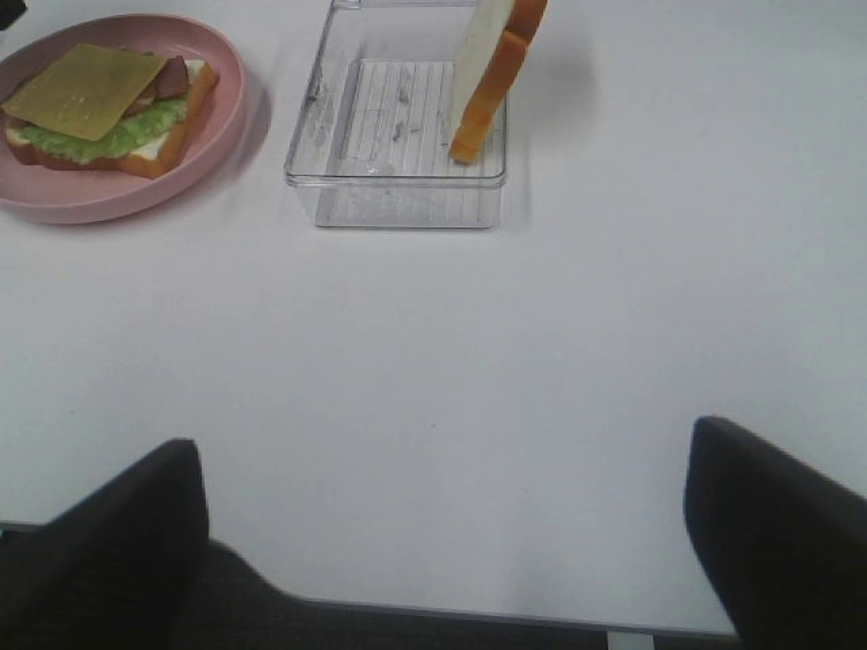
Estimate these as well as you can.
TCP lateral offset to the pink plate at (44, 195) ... Left by 25.2 cm.
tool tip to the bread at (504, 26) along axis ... 30.1 cm.
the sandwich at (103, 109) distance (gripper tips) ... 43.0 cm.
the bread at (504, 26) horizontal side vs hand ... Right.
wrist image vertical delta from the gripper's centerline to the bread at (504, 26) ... Up by 8.0 cm.
